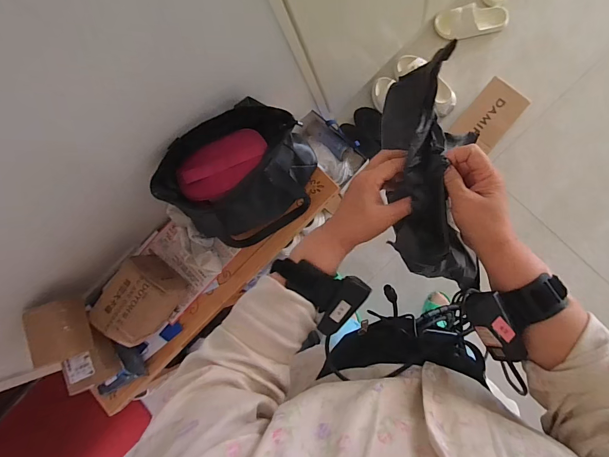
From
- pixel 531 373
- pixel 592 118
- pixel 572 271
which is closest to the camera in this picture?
pixel 531 373

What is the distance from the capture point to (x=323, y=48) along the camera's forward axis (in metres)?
1.122

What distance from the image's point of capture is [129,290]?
879mm

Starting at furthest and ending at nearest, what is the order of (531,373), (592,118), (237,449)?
(592,118)
(531,373)
(237,449)

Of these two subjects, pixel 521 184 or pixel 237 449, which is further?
pixel 521 184

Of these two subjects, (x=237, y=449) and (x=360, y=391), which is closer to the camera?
(x=237, y=449)

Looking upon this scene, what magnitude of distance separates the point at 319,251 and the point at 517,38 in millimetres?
1324

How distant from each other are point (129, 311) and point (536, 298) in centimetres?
85.6

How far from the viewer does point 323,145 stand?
1.044 m

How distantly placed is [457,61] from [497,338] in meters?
1.251

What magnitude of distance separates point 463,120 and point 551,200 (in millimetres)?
431

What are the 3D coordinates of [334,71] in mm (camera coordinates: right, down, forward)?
(103, -530, 1183)

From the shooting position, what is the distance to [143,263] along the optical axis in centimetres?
90.7

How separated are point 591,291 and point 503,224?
104.5cm

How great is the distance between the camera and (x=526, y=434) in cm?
27.8

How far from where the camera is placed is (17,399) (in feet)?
5.359

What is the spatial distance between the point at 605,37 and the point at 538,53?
243mm

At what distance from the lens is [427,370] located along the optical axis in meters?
0.377

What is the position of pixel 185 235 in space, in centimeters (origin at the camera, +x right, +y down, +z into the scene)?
(-30.2, 1.9, 92.9)

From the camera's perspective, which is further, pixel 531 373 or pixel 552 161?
pixel 552 161

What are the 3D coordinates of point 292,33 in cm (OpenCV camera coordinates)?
(-2.4, -42.2, 76.4)

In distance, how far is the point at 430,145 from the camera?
378mm

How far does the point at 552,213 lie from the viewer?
3.824 feet
